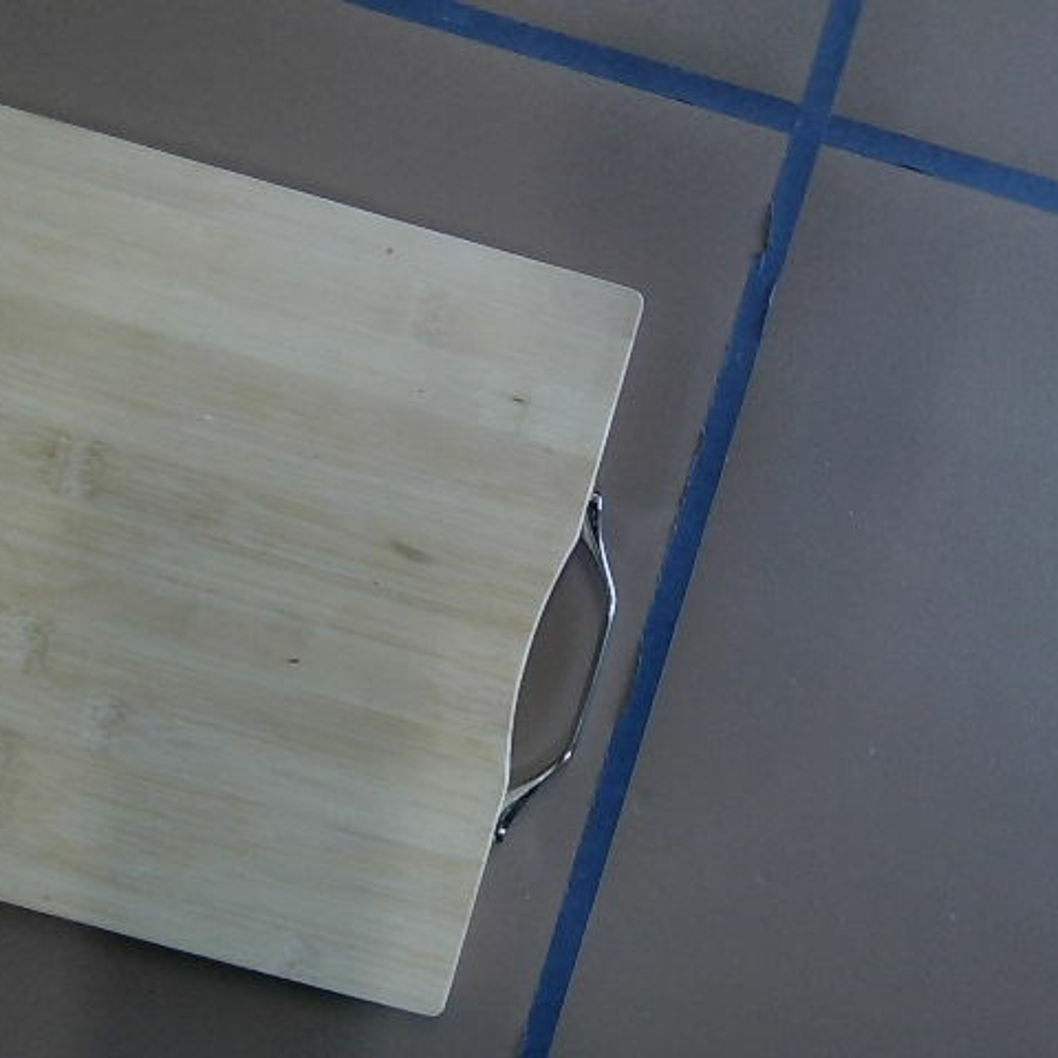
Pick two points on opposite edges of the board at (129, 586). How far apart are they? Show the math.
Actual span ≈ 24.0 cm
Edges: (38, 908), (245, 179)
Span in pixels = sqrt((245 - 38)^2 + (908 - 179)^2) = 758 px
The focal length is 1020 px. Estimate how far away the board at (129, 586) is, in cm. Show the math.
Distance = focal length * actual span / span in pixels = 1020 * 24.0 / 758 = 32.3 cm
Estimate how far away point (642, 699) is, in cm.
33.7
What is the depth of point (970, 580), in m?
0.34
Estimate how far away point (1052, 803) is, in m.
0.34
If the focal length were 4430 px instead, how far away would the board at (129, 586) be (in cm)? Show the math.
Distance = focal length * actual span / span in pixels = 4430 * 24.0 / 758 = 140.3 cm
